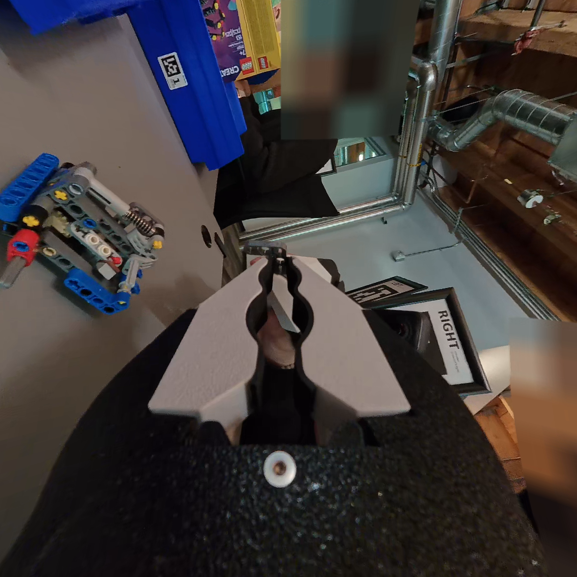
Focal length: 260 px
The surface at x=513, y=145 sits 3.00 m from the camera.
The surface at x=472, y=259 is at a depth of 3.23 m.
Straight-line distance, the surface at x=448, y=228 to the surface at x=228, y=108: 3.92 m.
